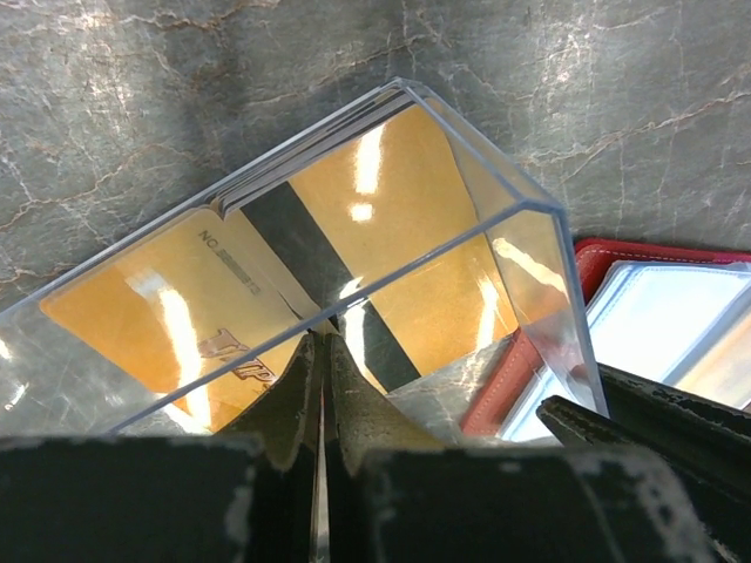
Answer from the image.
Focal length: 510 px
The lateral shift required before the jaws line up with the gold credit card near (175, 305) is 4.1 cm left.
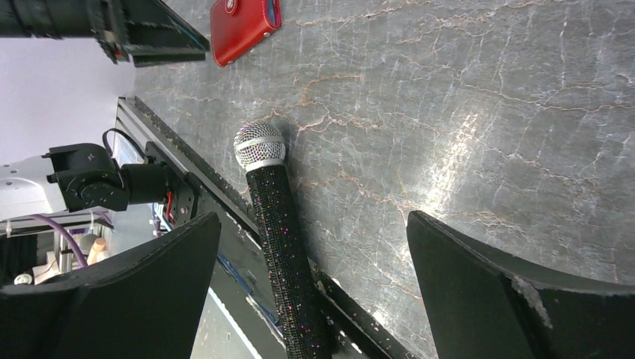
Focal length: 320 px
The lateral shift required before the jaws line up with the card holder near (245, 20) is 7.4 cm left.
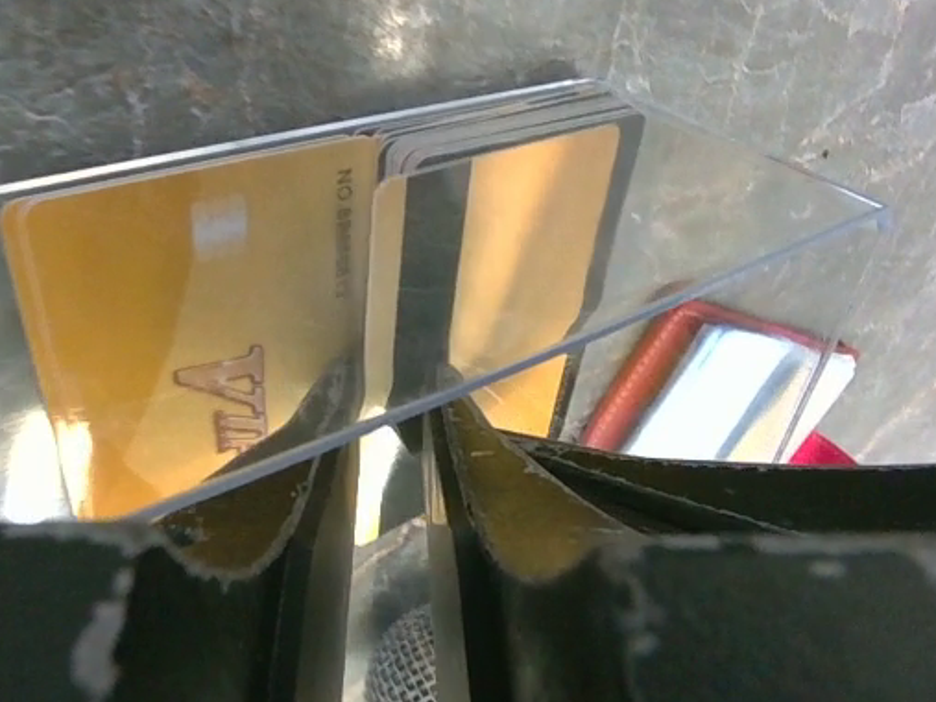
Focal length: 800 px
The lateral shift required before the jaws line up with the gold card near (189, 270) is 3.2 cm left.
